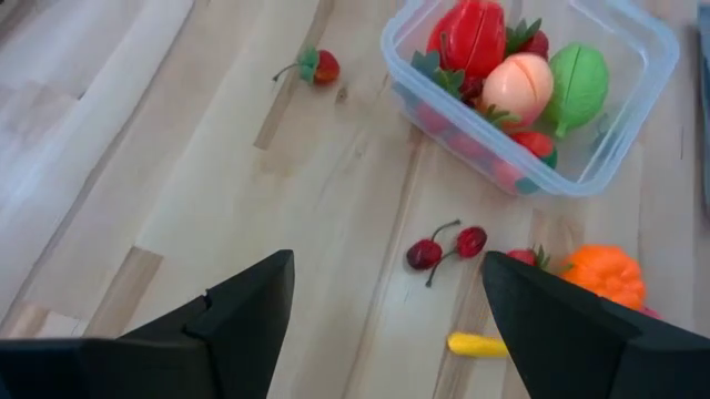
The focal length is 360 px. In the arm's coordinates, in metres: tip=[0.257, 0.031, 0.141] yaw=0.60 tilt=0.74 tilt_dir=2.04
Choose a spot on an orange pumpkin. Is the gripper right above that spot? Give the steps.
Orange pumpkin: at (605, 270)
Where the gripper would land: (348, 309)
Offset right in the picture ~ 0.163 m
Offset up in the picture ~ 0.022 m
Picture right, in the arm's axes = (cos(yaw), sin(yaw)) = (cos(0.60), sin(0.60)) = (0.825, 0.565)
Picture up, in the arm's axes = (-sin(yaw), cos(yaw)) = (-0.565, 0.825)
Move = offset right * picture right + offset up * picture up = 0.163 * (0.825, 0.565) + 0.022 * (-0.565, 0.825) = (0.122, 0.110) m
New position = tip + move = (0.257, 0.031) + (0.122, 0.110) = (0.379, 0.141) m
Distance to move = sqrt(0.122**2 + 0.110**2) = 0.164 m
Lined up (within 0.02 m)? 0.164 >= 0.02, so no
